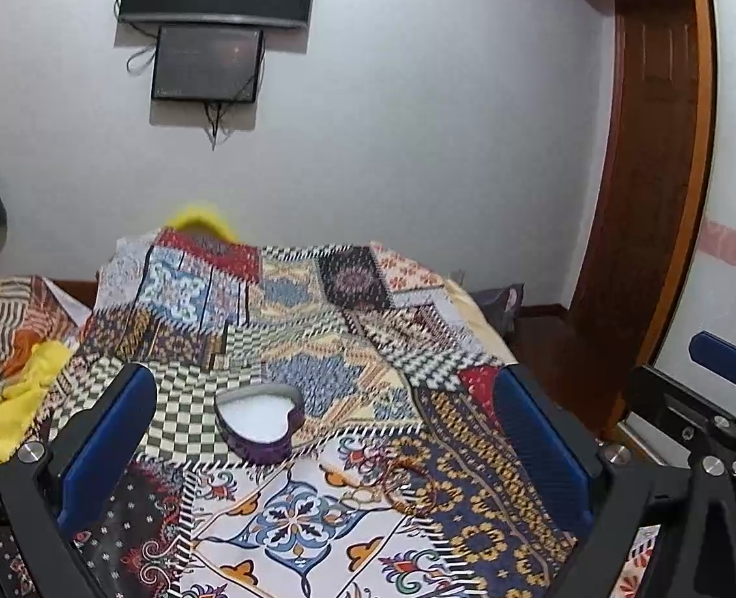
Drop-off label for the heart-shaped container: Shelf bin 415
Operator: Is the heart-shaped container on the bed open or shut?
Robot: open
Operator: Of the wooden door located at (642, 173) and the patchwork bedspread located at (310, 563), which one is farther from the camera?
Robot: The wooden door.
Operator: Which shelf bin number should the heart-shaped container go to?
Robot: It should go to shelf bin 415.
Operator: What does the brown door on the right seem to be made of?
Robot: The door seems to be made of wood.
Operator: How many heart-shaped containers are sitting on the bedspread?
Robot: There is one heart-shaped container on the bedspread.
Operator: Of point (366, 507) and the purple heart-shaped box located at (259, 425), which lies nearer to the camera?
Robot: Point (366, 507).
